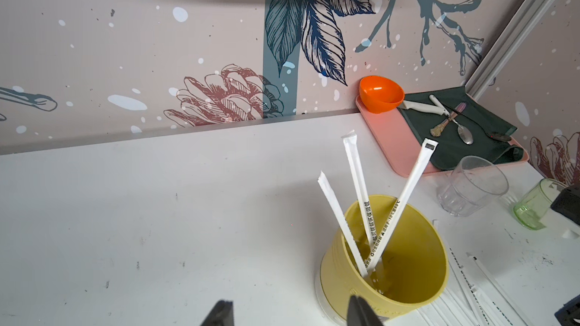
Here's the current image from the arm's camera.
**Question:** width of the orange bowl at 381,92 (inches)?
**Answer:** 4.8in.

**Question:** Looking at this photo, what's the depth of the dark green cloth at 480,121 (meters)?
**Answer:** 0.685m.

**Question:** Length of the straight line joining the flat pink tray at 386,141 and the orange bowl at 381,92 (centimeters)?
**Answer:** 14.2cm.

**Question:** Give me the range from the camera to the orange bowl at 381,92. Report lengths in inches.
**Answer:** 26.2in.

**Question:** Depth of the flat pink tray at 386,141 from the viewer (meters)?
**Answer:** 0.600m.

